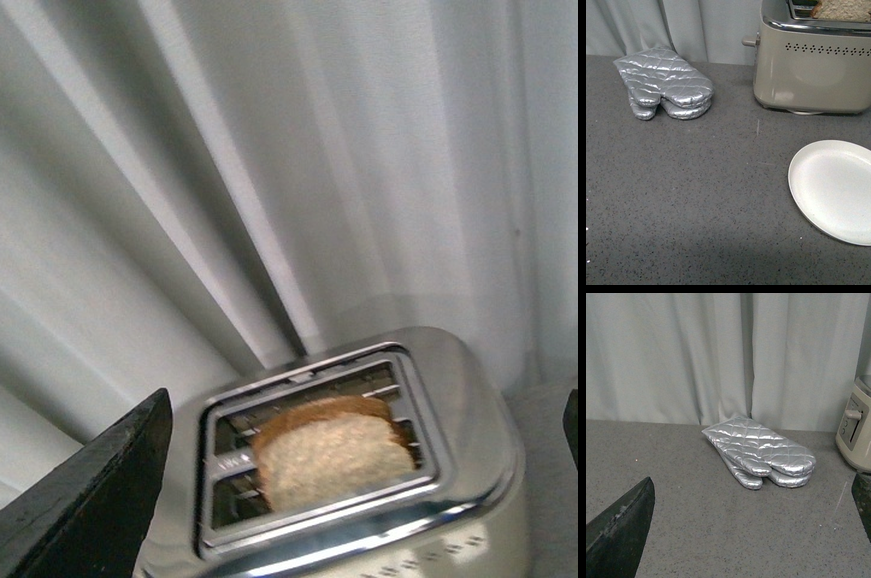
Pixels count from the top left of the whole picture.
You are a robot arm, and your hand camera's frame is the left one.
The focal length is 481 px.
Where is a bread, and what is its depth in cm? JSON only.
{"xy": [323, 462], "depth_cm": 29.5}
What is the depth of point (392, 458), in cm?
28.9
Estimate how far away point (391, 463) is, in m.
0.287
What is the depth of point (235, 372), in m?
0.465
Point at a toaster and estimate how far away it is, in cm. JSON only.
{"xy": [463, 422], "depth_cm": 29.5}
